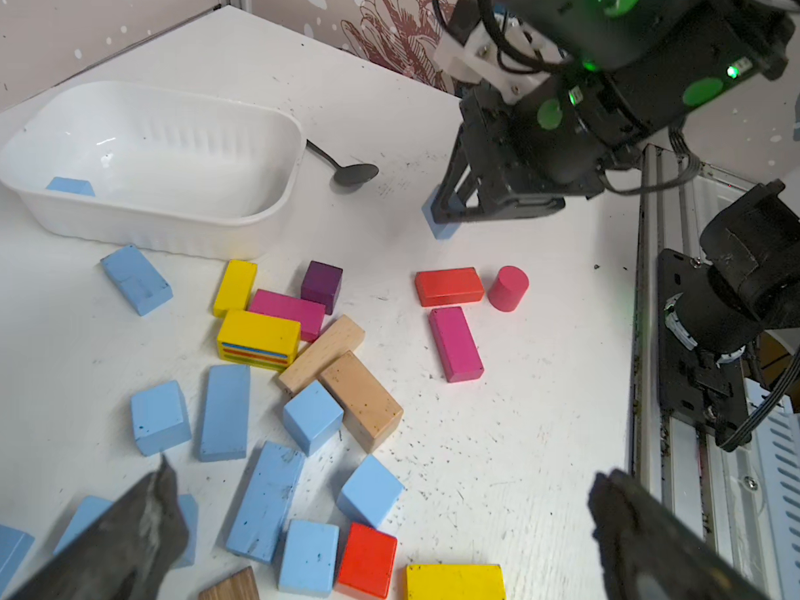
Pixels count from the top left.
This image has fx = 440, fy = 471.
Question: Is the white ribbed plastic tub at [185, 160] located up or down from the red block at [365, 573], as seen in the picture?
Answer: up

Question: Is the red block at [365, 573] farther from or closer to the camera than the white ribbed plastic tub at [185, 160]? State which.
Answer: closer

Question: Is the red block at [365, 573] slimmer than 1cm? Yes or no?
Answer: no

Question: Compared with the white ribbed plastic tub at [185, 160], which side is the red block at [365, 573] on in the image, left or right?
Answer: right

